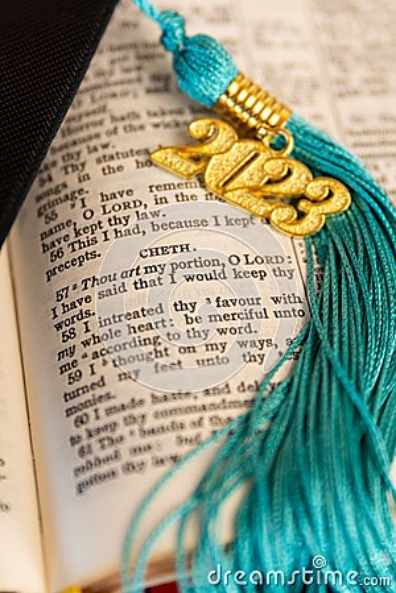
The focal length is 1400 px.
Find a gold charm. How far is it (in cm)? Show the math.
Position in the image: (256, 175)
Edge pixels: (159, 149), (343, 210)
Size in pixels = √((343 - 159)² + (210 - 149)²) = 194 px
True size ≈ 3.0 cm
Depth = focal length × true size / size in pixels = 1400 × 3.0 / 194 = 21.6 cm
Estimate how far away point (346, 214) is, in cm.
21.5
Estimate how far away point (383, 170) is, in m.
0.226
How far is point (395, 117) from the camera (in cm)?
23.6
